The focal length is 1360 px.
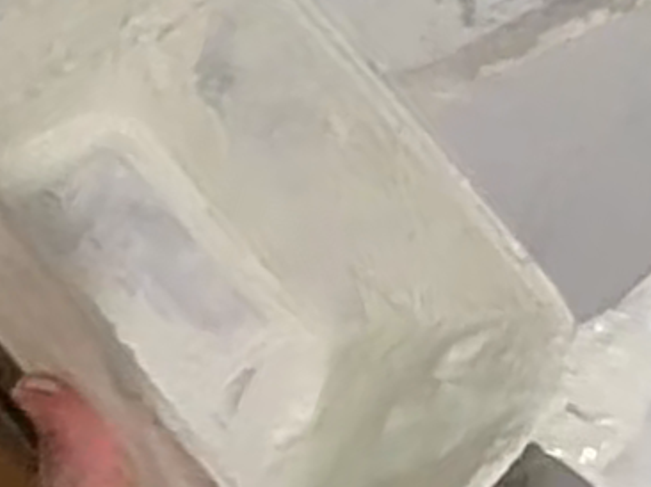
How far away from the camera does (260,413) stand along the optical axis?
0.40 meters

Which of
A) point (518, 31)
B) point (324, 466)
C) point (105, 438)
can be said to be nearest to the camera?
point (105, 438)

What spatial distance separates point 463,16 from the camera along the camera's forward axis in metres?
0.51

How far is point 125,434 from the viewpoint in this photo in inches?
13.75

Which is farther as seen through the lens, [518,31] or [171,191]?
[518,31]

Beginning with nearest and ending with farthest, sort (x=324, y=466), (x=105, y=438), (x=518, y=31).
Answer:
(x=105, y=438) → (x=324, y=466) → (x=518, y=31)

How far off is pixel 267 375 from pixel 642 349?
0.363 feet

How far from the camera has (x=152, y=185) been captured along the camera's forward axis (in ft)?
1.37

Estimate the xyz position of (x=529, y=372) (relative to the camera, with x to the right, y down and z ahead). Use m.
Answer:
(0.054, 0.034, 0.357)

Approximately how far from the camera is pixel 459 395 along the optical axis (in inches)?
14.44

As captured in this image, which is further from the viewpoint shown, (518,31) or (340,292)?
(518,31)

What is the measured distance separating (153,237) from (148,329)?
3.1 centimetres

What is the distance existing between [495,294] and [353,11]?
13.9cm

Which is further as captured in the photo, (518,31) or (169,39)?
(518,31)

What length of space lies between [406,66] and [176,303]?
0.16 m

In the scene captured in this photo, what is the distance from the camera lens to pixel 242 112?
1.325ft

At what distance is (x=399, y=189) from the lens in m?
0.39

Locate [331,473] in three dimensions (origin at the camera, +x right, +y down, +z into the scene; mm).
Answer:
(2, 64, 381)

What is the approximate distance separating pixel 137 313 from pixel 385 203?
0.253 ft

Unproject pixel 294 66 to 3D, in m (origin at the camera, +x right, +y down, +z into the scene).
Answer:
(-0.009, -0.051, 0.389)

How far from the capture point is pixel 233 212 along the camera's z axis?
1.370 feet

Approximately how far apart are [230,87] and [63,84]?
4.8 centimetres

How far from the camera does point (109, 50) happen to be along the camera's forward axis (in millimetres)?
401
